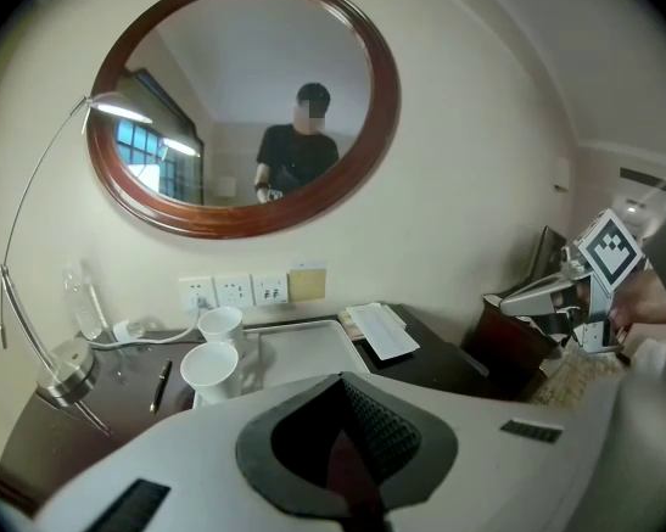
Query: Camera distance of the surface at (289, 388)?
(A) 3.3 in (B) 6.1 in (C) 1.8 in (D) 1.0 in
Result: (A) 3.3 in
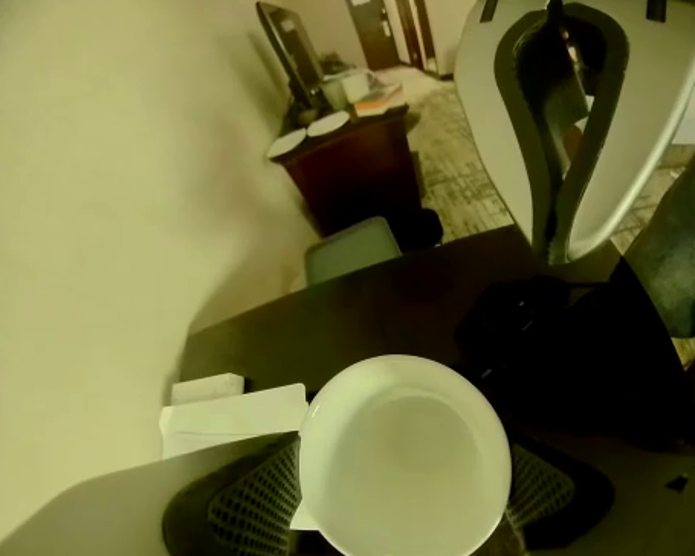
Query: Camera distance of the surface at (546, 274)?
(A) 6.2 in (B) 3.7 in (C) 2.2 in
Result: (A) 6.2 in
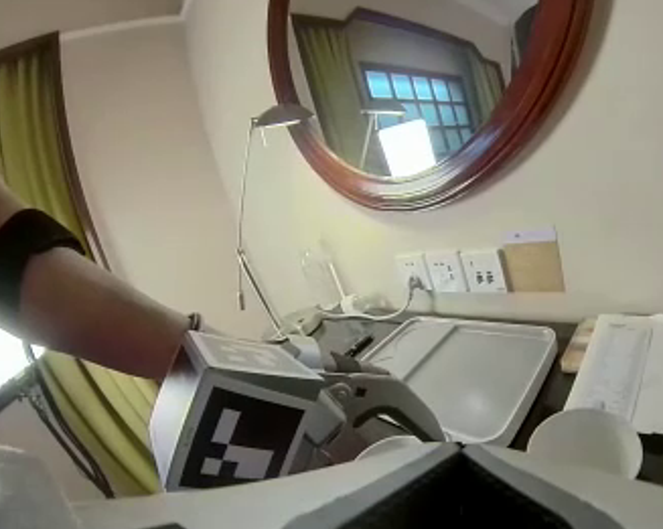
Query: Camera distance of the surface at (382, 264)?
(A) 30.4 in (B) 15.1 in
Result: (A) 30.4 in
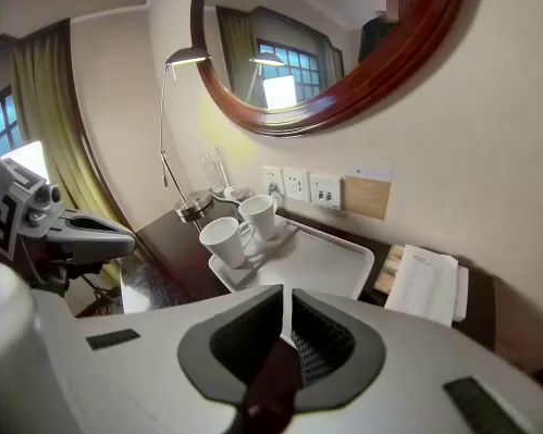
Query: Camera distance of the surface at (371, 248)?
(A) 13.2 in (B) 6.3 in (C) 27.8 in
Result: (A) 13.2 in
